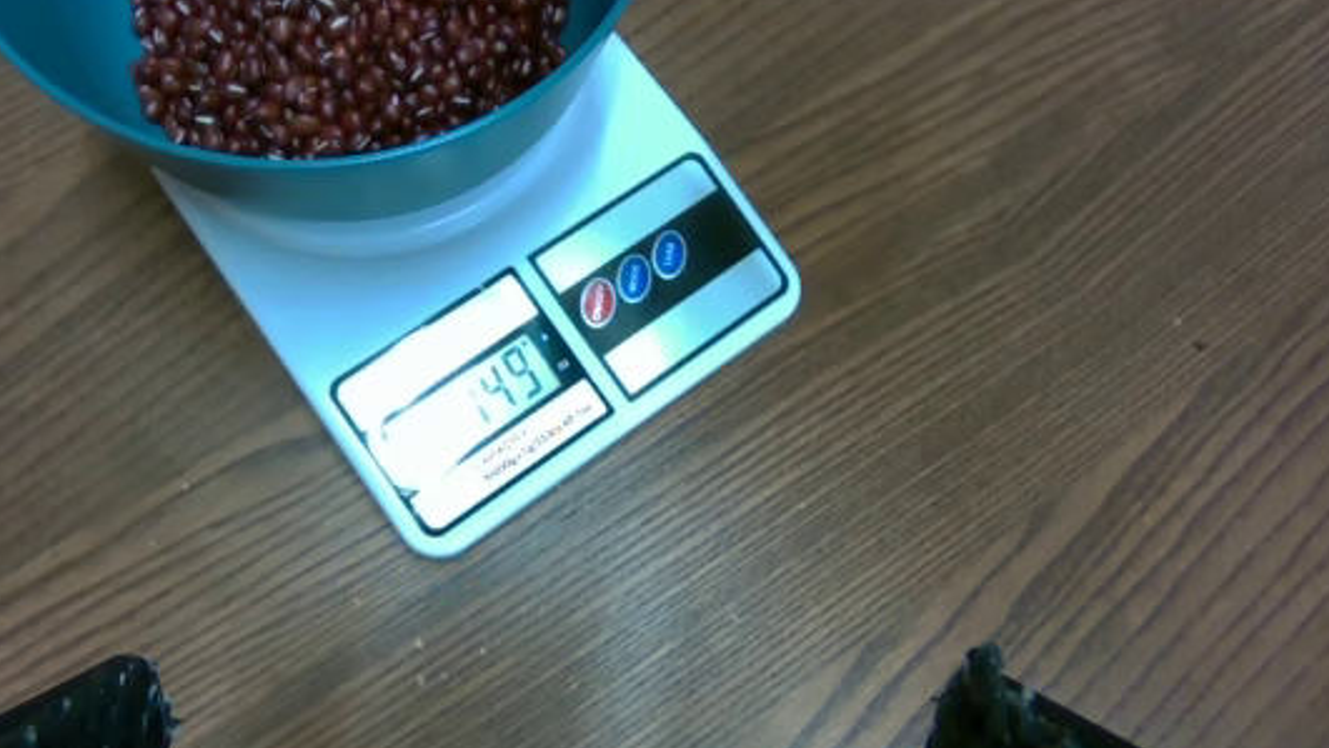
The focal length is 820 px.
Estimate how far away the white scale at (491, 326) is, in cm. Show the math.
Actual span ~ 14.9 cm
Edge pixels: (294, 375), (678, 113)
Span in pixels = sqrt((678 - 294)**2 + (375 - 113)**2) = 465 px
Depth = focal length * actual span / span in pixels = 820 * 14.9 / 465 = 26.3 cm
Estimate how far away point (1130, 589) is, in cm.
26.5
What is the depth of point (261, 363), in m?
0.261
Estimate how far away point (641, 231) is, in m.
0.259
